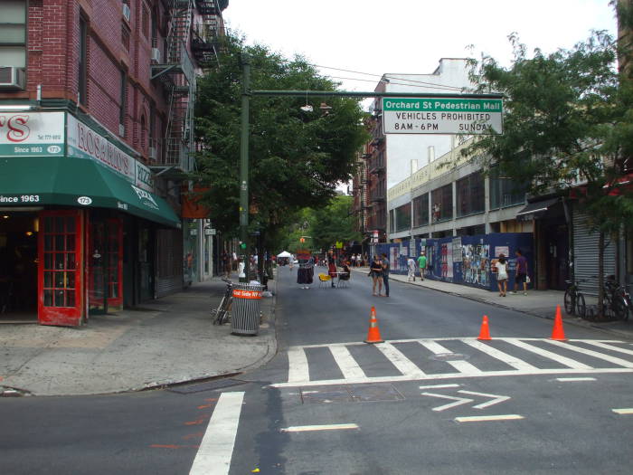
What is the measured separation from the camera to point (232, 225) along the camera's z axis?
21.1m

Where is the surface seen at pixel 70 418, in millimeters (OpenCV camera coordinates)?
(-2891, 2129, 7062)

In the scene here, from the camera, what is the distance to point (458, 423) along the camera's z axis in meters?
6.35

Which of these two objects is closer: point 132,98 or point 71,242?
point 71,242

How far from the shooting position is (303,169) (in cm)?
1928

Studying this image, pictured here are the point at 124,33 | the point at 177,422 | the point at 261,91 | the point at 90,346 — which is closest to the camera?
the point at 177,422

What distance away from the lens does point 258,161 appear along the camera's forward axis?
17891mm

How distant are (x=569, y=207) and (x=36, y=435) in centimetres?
1710

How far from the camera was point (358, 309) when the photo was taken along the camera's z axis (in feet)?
63.7

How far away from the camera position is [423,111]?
14406 millimetres

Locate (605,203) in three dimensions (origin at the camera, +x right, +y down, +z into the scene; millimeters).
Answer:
(6946, -826, 14422)

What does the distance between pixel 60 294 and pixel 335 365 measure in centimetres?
628

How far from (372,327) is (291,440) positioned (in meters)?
6.86

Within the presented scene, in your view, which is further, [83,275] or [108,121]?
[108,121]

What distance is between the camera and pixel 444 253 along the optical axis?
117 feet

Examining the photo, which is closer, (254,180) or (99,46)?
(99,46)

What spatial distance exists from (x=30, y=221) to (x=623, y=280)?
59.1 feet

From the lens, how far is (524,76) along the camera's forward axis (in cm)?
1543

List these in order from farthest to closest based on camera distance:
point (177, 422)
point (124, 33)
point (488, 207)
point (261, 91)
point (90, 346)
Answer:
point (488, 207) > point (124, 33) > point (261, 91) > point (90, 346) > point (177, 422)

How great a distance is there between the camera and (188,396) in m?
8.35

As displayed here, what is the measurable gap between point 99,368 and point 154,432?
12.5 feet

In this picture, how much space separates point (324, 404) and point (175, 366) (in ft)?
12.2

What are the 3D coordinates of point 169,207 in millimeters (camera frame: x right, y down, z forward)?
(-4907, -997, 20031)
